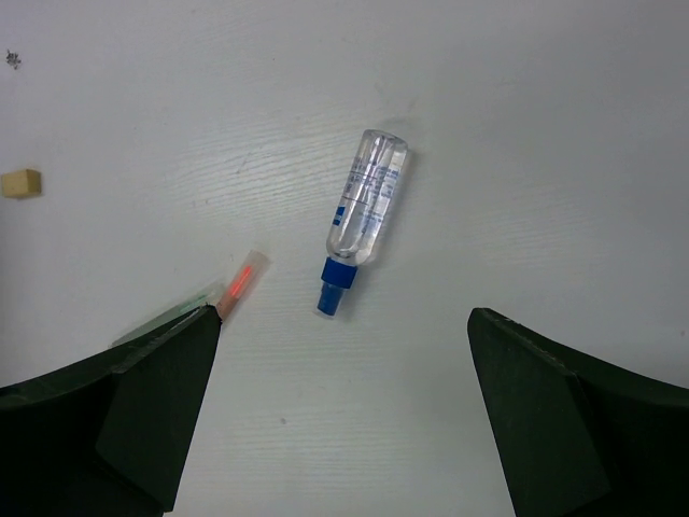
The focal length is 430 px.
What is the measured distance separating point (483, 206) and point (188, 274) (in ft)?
0.765

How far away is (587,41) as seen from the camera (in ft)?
0.871

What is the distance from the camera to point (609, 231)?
10.30 inches

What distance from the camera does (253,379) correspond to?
1.080 ft

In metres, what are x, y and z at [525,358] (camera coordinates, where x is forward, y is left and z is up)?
(0.099, -0.044, -0.024)

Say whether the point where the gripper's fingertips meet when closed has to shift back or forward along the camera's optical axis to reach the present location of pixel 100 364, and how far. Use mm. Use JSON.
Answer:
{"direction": "back", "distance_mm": 57}

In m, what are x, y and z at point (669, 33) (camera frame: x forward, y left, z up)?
(0.254, -0.198, 0.134)

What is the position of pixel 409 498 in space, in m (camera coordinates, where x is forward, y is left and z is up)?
(0.296, -0.049, -0.170)

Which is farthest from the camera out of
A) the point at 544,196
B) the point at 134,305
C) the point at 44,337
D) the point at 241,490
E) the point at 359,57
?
the point at 44,337

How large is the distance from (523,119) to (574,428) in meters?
0.244

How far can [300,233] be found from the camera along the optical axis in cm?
31.9

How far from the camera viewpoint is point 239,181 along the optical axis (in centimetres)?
33.3

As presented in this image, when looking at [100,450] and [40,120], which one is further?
[40,120]

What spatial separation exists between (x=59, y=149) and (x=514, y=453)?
436 mm

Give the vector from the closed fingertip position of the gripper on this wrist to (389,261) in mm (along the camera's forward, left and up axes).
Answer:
(151, -34, 18)

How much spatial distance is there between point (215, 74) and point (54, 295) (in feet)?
0.815

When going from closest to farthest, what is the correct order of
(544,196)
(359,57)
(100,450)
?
(100,450) → (544,196) → (359,57)

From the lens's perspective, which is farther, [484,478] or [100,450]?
[484,478]

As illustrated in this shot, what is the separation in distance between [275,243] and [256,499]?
20.0 cm

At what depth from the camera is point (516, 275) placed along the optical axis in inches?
10.90

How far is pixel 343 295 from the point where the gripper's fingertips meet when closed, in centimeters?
16.0

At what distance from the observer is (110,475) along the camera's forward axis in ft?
0.274

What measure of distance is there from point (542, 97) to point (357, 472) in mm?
287

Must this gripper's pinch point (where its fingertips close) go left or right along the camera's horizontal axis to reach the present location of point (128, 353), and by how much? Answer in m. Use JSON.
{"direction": "left", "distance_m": 0.050}

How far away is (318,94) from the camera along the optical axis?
0.315 meters

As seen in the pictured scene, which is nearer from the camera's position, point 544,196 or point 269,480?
point 544,196

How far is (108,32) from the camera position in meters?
0.370
